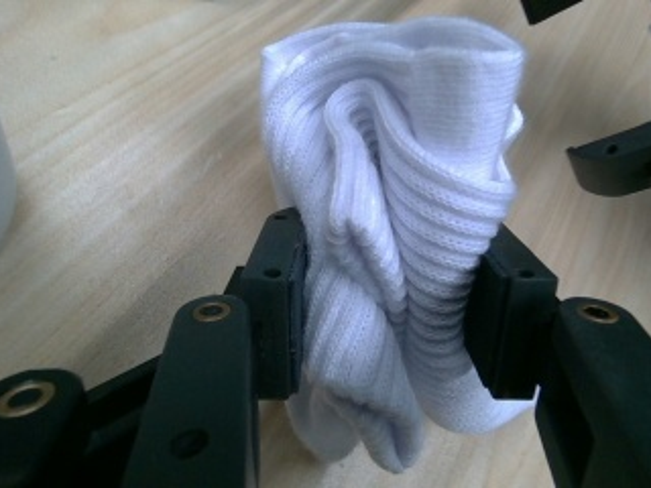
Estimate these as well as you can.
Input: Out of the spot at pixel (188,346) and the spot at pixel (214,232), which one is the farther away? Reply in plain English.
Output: Of the spot at pixel (188,346) and the spot at pixel (214,232), the camera is farther from the spot at pixel (214,232).
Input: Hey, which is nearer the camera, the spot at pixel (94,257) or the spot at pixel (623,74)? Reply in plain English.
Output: Of the spot at pixel (623,74) and the spot at pixel (94,257), the one nearer the lens is the spot at pixel (94,257).
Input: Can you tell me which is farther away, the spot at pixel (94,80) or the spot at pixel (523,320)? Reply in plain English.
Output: Of the two, the spot at pixel (94,80) and the spot at pixel (523,320), the farther is the spot at pixel (94,80).
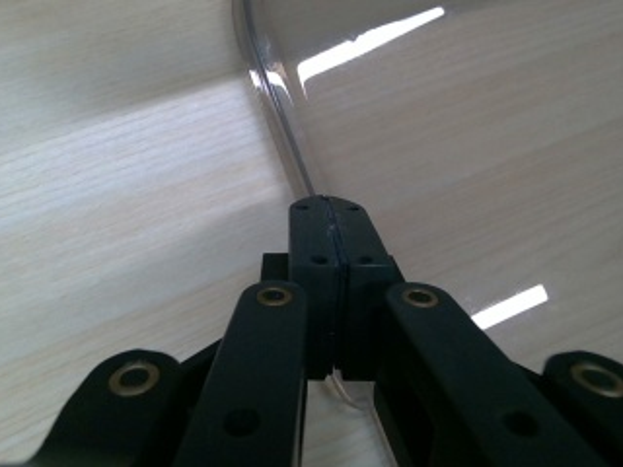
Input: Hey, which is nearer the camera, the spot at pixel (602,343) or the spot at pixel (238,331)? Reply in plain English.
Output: Of the spot at pixel (238,331) and the spot at pixel (602,343), the one nearer the lens is the spot at pixel (238,331).
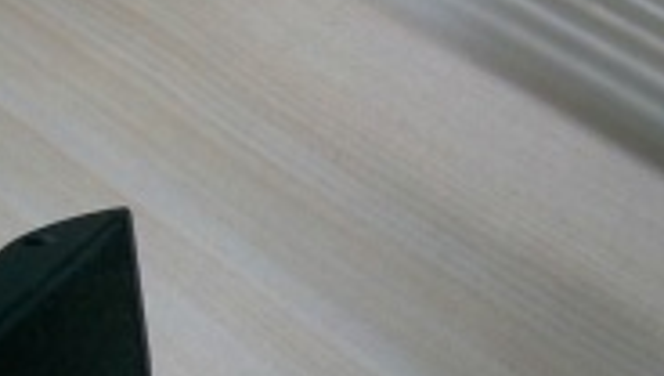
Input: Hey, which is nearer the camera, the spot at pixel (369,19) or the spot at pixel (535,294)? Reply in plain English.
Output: Of the spot at pixel (535,294) and the spot at pixel (369,19), the one nearer the lens is the spot at pixel (535,294).
